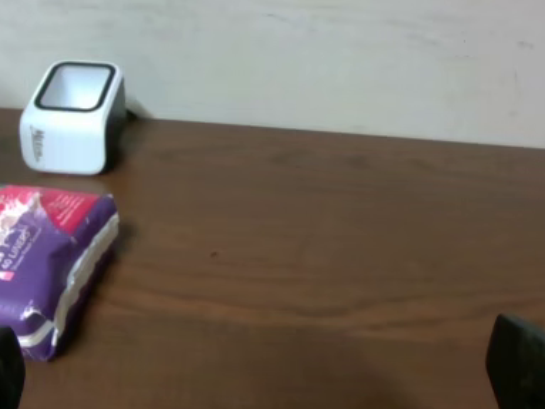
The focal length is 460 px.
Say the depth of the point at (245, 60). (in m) 0.559 m
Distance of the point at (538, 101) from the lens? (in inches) 22.8 in
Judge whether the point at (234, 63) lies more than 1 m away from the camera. no
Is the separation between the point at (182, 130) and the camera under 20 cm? no
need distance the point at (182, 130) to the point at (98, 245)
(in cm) 27.3 cm
